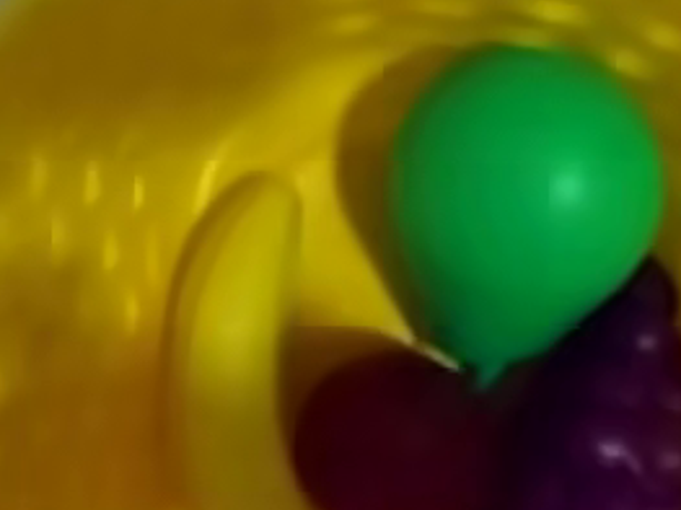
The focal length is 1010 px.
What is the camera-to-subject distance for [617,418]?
0.739ft

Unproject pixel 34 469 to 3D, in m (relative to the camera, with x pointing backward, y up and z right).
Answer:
(-0.201, -0.044, -0.065)

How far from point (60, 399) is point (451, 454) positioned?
0.308ft

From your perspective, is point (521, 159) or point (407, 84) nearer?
point (521, 159)

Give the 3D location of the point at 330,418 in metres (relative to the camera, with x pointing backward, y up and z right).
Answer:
(-0.249, -0.041, -0.003)

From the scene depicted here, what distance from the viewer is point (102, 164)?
222 millimetres

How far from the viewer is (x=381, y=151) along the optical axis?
266 millimetres

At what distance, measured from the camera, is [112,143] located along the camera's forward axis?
0.222 m

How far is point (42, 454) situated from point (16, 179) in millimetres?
58

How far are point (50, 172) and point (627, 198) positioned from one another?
0.126 m

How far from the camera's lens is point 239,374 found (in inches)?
10.05

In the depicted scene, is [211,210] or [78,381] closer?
[78,381]

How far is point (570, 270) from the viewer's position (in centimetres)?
22.2

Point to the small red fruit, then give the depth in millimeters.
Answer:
[387, 443], 240 millimeters

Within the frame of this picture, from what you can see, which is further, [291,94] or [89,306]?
[291,94]

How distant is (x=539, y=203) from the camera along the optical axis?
0.217 meters

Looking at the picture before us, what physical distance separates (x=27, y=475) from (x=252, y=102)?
111mm

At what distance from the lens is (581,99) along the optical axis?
0.218 m

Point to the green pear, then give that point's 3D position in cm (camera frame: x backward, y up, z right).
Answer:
(519,205), at (-21.7, 1.1, 3.9)

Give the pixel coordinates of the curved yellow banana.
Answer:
(221, 451)
